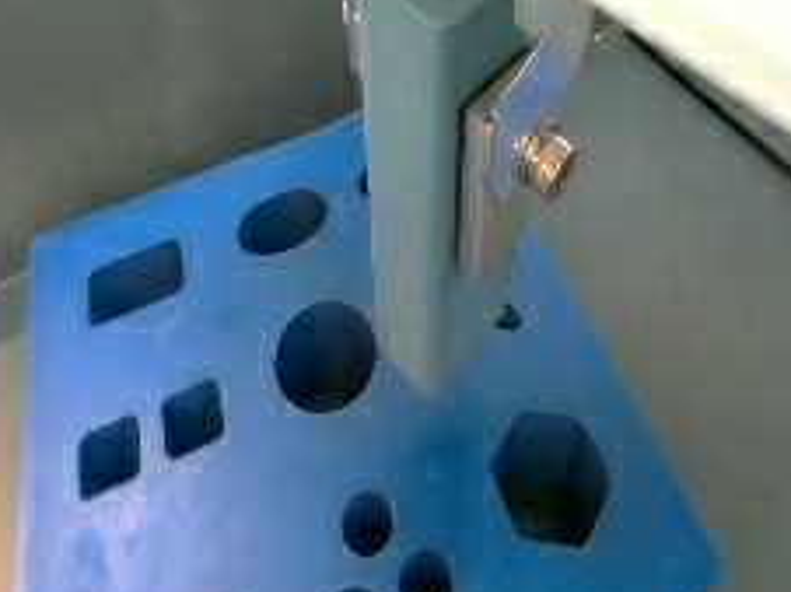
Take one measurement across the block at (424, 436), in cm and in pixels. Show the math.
Actual size: about 24.4 cm
Opposite edges: (26, 436), (649, 436)
Size in the image = 649 - 26 = 623 px
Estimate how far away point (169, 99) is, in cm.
32.7
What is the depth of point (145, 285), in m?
0.272
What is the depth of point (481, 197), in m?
0.127
